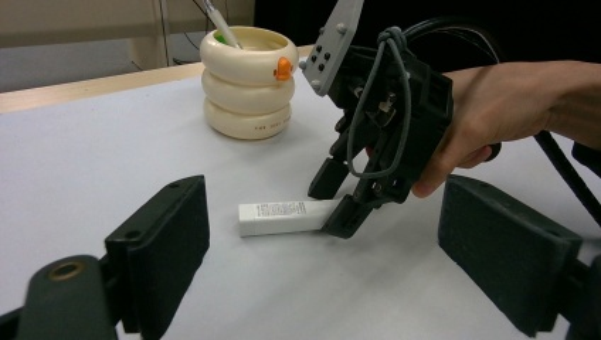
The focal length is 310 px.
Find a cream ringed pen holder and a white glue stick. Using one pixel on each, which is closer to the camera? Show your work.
Cream ringed pen holder: at (248, 85), depth ≈ 30.2 cm
White glue stick: at (279, 216), depth ≈ 23.8 cm
Comparison: 23.8 < 30.2
Closer to the camera: white glue stick
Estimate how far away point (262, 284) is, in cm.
21.4
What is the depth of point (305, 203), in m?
0.251
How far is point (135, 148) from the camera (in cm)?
31.0
